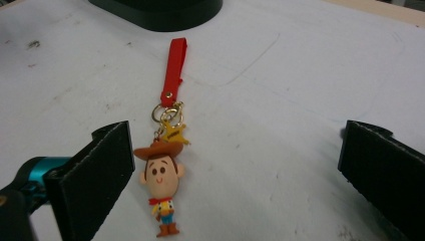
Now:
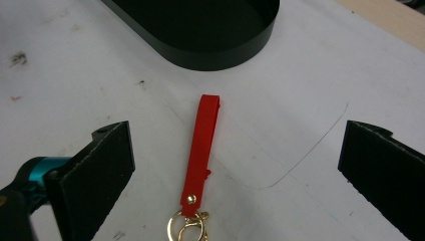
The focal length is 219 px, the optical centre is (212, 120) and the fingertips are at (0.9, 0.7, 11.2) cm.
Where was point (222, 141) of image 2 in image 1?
[190, 65]
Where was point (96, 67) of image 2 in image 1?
[94, 40]
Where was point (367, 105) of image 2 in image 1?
[293, 33]
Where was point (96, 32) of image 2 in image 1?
[93, 23]
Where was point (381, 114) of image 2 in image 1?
[303, 36]
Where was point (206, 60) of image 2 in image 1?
[175, 19]
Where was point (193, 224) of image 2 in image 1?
[172, 110]
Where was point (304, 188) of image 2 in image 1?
[252, 81]
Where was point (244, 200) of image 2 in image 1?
[208, 93]
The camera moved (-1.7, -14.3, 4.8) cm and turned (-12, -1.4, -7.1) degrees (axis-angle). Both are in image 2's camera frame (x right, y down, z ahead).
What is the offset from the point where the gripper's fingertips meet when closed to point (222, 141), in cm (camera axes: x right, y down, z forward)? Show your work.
In image 1: (190, 65)
Lens distortion: small
Corrected for the turn = (190, 65) rotated by (12, 1.4, 7.1) degrees = (204, 11)
Shift in y = 11 − 141 = -130 px
Pixels from centre = 11 − 120 = -109 px
Depth = (focal length × move down − pixels from centre × move ahead) ÷ shift = (219 × (-14.3) − (-109) × 4.8) ÷ (-130) = (-3131.7 − (-523.2)) ÷ (-130) = -2608.5 ÷ (-130) = 20.1 cm
Right of the camera = (x − centre x) × depth ÷ focal length = (222 − 212) × 20.1 ÷ 219 = 0.9 cm
Down from the camera = (y − centre y) × depth ÷ focal length = (141 − 120) × 20.1 ÷ 219 = 1.9 cm
From the fingertips = (right, down, depth) − fingertips = (0.9, 1.9, 20.1) − (0.9, 0.7, 11.2) = (0.0, 1.2, 8.9) cm
Between the fingers? no
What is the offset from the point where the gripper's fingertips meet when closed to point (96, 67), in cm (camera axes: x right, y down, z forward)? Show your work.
In image 1: (94, 40)
Lens distortion: small
Corrected for the turn = (94, 40) rotated by (12, 1.4, 7.1) degrees = (103, -31)
Shift in y = -31 − 67 = -98 px
Pixels from centre = -31 − 120 = -151 px
Depth = (focal length × move down − pixels from centre × move ahead) ÷ shift = (219 × (-14.3) − (-151) × 4.8) ÷ (-98) = (-3131.7 − (-724.8)) ÷ (-98) = -2406.9 ÷ (-98) = 24.6 cm
Right of the camera = (x − centre x) × depth ÷ focal length = (96 − 212) × 24.6 ÷ 219 = -13.0 cm
Down from the camera = (y − centre y) × depth ÷ focal length = (67 − 120) × 24.6 ÷ 219 = -6.0 cm
From the fingertips = (right, down, depth) − fingertips = (-13.0, -6.0, 24.6) − (0.9, 0.7, 11.2) = (-13.9, -6.7, 13.4) cm
Between the fingers? no
